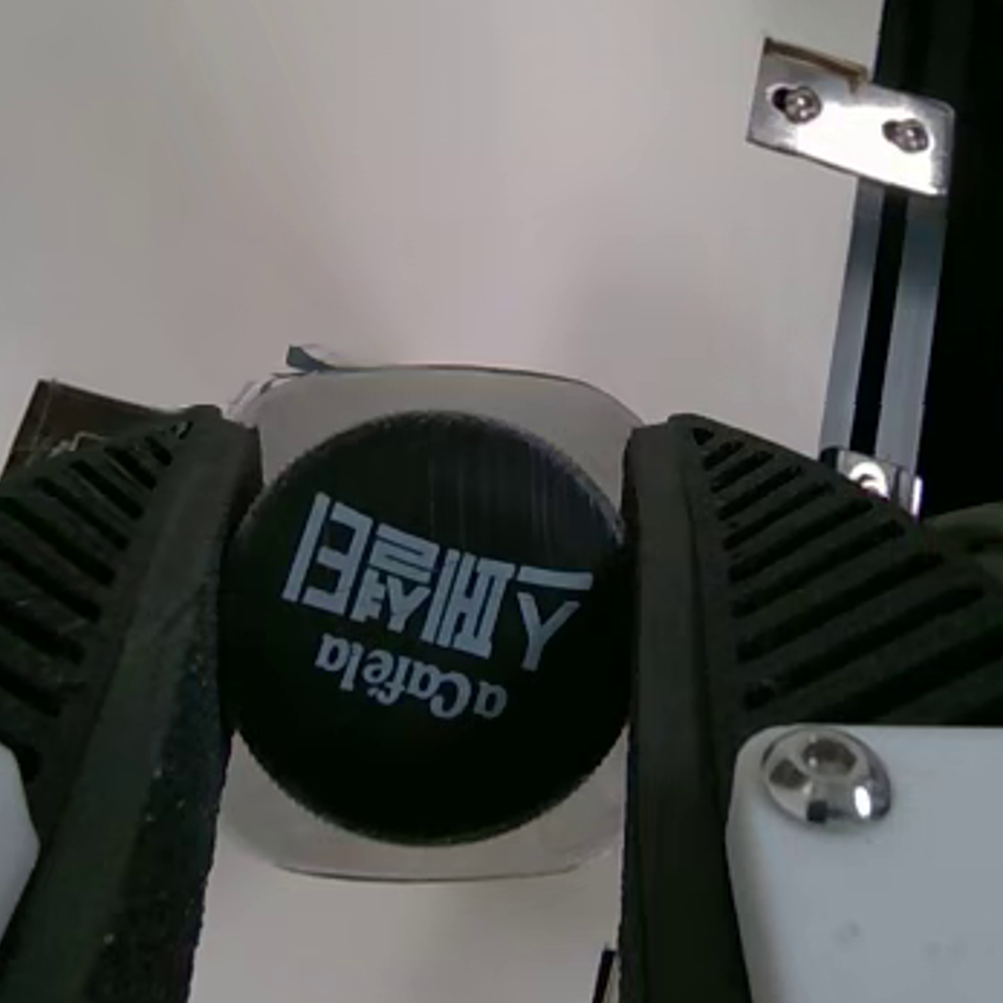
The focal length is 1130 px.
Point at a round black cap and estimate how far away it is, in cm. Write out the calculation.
Location: (426, 588)
Opposite edges: (426, 414), (426, 842)
Size in pixels = 842 - 414 = 428 px
Actual size ~ 3.9 cm
Depth = focal length * actual size / size in pixels = 1130 * 3.9 / 428 = 10.3 cm
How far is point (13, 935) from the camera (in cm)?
6.5
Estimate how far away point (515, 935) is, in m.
0.295
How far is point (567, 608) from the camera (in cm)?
10.5
